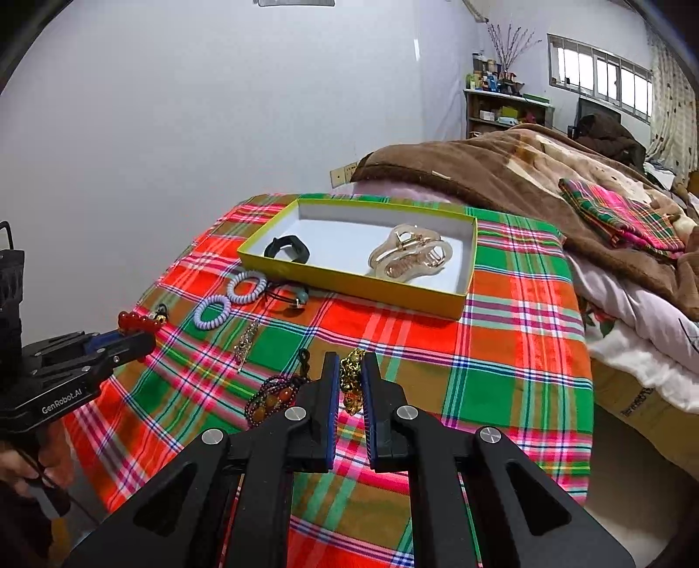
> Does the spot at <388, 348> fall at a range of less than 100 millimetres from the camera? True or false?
False
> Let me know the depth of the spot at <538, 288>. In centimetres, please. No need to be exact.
Approx. 25 centimetres
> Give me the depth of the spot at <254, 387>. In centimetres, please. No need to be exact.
Approx. 22 centimetres
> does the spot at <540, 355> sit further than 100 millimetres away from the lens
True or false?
True
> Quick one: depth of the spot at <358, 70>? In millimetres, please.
Approx. 978 millimetres
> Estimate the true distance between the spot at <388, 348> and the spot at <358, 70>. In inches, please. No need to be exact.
Approx. 54 inches
